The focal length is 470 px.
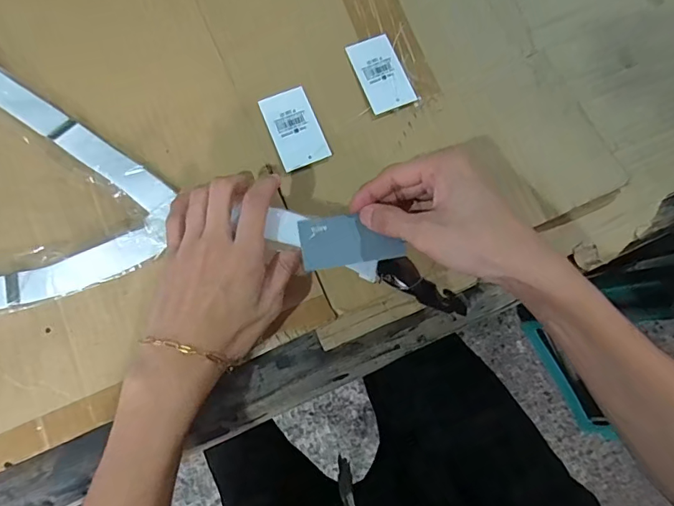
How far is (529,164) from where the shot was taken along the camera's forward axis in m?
0.388

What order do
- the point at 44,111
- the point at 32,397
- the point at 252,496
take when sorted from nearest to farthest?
1. the point at 32,397
2. the point at 44,111
3. the point at 252,496

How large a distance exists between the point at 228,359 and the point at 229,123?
0.203 m

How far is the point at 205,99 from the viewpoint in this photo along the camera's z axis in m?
0.408

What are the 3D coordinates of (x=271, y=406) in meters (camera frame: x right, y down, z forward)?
(-0.051, 0.120, 0.368)

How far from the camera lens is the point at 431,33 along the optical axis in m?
0.412

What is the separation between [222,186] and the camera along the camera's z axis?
1.067 ft

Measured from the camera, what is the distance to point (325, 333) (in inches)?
14.47

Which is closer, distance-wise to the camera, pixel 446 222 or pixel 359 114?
pixel 446 222

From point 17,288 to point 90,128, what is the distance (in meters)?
0.144

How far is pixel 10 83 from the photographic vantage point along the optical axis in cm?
39.6

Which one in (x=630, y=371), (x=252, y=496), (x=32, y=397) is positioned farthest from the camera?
(x=252, y=496)

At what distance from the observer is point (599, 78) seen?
0.424 meters

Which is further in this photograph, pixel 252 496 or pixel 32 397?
pixel 252 496

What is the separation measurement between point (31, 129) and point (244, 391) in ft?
0.918

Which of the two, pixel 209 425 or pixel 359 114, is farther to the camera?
pixel 359 114

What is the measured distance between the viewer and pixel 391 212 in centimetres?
31.9

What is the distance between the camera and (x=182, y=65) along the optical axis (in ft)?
1.361

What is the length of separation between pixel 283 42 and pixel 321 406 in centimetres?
87.4

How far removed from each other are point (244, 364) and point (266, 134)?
189mm

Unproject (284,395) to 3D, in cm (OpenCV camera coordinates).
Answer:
(-4.1, 11.2, 36.9)

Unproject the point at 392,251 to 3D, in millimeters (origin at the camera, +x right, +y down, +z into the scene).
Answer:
(38, -1, 326)

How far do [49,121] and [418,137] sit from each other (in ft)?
1.015
